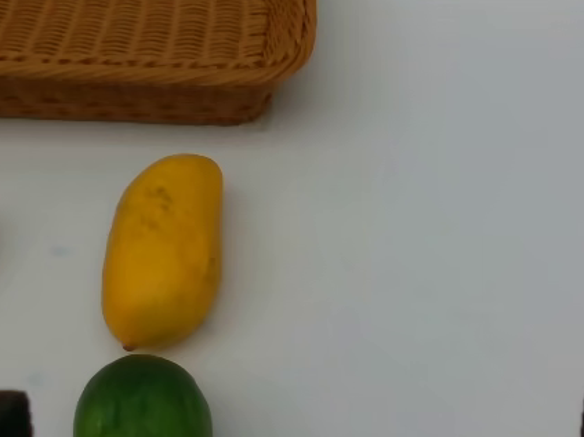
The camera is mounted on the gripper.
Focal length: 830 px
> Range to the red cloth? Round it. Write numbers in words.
red cloth not found
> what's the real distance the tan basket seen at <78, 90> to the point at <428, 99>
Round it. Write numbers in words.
nine inches
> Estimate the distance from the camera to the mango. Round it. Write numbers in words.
sixteen inches
